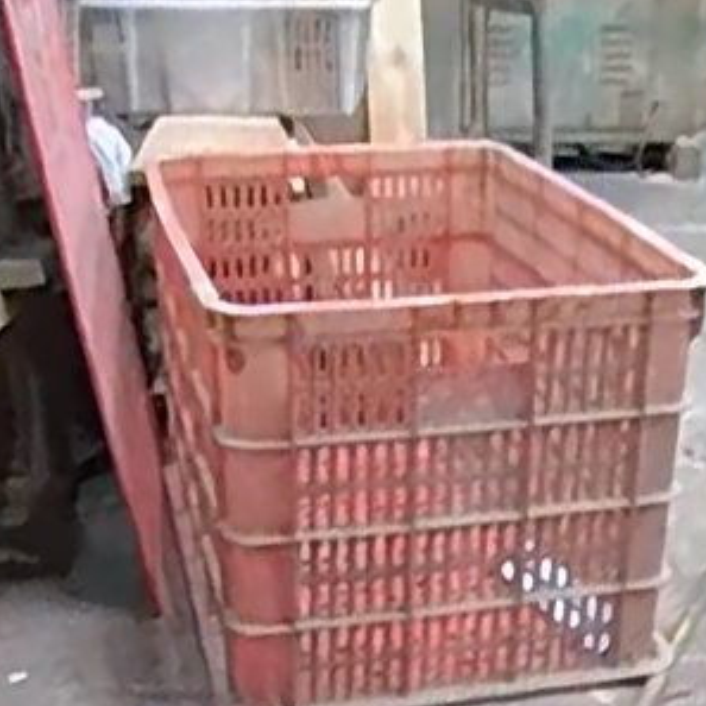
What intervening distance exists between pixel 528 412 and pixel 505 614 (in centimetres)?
20.2

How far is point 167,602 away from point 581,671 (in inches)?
16.74

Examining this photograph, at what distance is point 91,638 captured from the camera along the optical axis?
4.422 feet

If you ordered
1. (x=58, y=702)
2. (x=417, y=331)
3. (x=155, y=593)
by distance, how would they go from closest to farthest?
(x=417, y=331)
(x=58, y=702)
(x=155, y=593)

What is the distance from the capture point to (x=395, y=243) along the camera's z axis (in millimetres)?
1679

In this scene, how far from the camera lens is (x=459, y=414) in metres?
1.096

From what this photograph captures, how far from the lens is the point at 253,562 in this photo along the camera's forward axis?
1.116 metres

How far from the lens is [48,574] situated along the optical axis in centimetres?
144.5

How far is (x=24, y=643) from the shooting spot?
1.327 meters

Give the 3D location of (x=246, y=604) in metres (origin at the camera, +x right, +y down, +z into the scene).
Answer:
(-0.090, 0.212, 1.122)

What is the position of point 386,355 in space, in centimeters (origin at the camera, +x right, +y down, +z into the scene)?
(2.7, 0.2, 107.0)

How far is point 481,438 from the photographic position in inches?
43.43

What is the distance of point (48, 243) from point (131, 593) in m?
0.368

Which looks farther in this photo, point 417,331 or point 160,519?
point 160,519

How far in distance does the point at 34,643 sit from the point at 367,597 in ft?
1.275

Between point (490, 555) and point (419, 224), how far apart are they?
25.13 inches

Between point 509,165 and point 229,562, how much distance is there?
2.120 feet

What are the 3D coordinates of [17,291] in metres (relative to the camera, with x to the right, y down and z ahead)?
(-0.304, -0.055, 1.240)

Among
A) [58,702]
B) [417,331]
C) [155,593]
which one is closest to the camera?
[417,331]

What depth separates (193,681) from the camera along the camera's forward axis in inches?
50.13

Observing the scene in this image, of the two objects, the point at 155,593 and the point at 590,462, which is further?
the point at 155,593

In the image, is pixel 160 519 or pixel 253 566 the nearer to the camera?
pixel 253 566

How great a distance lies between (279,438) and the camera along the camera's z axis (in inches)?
42.45
